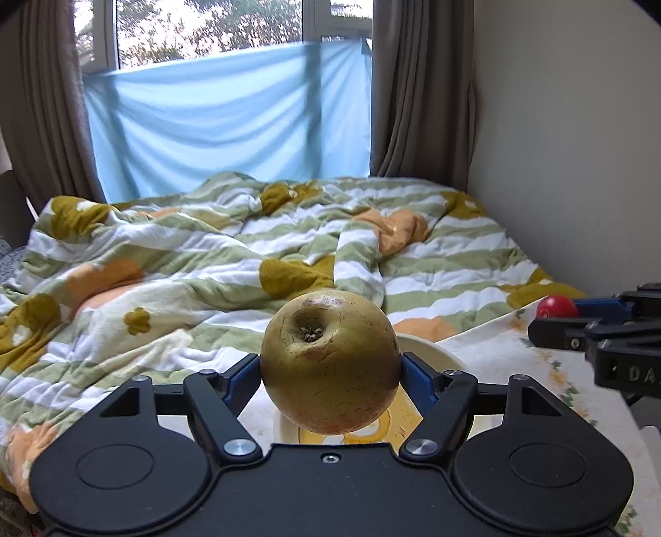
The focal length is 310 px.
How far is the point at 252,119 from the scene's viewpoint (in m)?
1.170

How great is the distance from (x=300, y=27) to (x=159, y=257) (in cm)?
111.3

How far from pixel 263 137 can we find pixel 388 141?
55.2cm

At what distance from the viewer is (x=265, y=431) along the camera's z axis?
0.267 meters

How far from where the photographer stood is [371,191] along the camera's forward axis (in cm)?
109.5

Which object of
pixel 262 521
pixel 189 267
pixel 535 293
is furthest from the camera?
pixel 189 267

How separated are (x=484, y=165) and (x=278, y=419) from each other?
4.131 feet

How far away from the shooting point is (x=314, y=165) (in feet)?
4.492

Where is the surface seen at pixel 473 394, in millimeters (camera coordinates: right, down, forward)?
(45, 33, 86)

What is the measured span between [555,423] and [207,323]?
2.117ft

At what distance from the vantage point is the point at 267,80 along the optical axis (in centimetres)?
107.4

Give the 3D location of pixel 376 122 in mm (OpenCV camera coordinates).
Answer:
(193, -712, 1175)

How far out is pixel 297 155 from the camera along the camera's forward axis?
1.320m

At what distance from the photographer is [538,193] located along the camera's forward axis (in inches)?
32.99

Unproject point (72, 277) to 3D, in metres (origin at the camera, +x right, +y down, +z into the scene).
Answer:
(-0.682, -0.030, 0.602)

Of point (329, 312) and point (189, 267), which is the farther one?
point (189, 267)

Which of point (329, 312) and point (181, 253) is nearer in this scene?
point (329, 312)

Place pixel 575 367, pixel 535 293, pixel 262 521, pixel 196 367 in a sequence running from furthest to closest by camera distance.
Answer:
pixel 535 293 → pixel 196 367 → pixel 575 367 → pixel 262 521

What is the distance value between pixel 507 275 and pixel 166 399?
2.724 ft

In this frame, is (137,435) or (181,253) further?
(181,253)

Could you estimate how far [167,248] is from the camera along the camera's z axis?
29.11 inches

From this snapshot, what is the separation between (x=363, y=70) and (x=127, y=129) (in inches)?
43.18

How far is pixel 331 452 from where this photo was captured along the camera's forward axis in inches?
2.42
